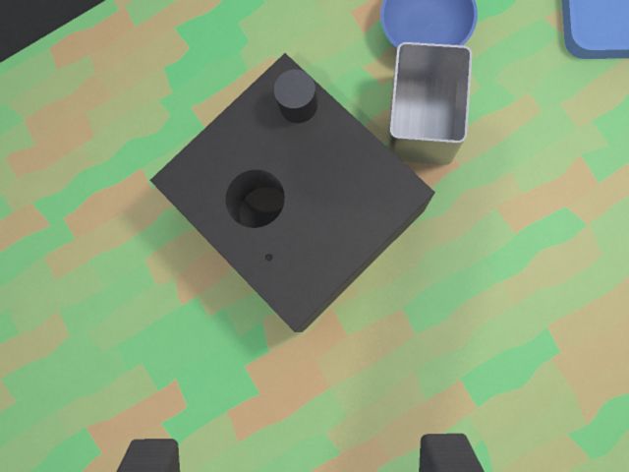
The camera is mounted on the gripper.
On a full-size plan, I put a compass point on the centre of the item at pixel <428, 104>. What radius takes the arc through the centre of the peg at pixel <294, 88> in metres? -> 0.105 m
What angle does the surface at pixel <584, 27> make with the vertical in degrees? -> 90 degrees
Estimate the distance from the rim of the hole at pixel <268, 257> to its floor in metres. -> 0.004 m
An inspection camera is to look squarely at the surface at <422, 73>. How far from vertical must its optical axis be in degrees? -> 88 degrees
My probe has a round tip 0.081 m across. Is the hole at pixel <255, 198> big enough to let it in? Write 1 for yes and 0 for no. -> 0
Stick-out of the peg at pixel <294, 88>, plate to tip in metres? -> 0.029 m
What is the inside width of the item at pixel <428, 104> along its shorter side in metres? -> 0.055 m
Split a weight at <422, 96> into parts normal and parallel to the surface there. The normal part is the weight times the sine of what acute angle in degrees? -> 90 degrees
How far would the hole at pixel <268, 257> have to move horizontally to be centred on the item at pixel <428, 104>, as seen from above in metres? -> 0.182 m
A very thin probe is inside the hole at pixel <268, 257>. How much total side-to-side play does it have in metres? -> 0.006 m
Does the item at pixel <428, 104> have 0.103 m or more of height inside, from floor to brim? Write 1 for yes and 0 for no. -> 0
